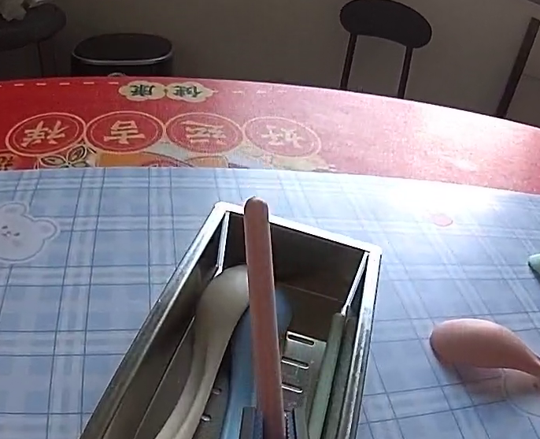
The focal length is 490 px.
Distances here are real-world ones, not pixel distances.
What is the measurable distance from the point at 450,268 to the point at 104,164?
10.86 inches

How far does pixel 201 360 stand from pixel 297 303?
0.076 metres

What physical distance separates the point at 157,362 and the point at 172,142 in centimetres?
24.8

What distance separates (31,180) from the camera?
33.7cm

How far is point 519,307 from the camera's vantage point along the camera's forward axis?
311 millimetres

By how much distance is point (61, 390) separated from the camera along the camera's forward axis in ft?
0.670

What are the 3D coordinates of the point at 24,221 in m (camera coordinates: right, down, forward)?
(-0.165, -0.004, 0.298)

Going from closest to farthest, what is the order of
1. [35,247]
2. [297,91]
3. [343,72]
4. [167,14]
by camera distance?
[35,247], [297,91], [167,14], [343,72]

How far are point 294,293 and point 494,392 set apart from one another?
0.437 ft

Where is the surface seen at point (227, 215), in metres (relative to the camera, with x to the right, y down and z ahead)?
(-0.024, -0.002, 0.272)

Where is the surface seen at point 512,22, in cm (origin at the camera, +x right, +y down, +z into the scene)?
(75.3, -65.0, 131.0)

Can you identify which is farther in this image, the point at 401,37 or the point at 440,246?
the point at 401,37

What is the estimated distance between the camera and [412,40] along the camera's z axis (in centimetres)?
119.5

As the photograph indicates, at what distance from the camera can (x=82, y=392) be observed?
0.205 m

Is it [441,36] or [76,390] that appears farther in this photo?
[441,36]

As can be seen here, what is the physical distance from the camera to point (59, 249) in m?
0.282

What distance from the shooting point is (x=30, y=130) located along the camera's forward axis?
40.0cm

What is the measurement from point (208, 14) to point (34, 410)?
1.140 metres

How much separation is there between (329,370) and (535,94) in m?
1.606

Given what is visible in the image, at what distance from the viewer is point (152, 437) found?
194mm

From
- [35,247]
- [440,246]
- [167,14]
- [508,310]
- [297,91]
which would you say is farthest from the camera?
[167,14]

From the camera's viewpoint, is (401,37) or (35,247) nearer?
(35,247)

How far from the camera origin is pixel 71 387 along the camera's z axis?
0.678 feet
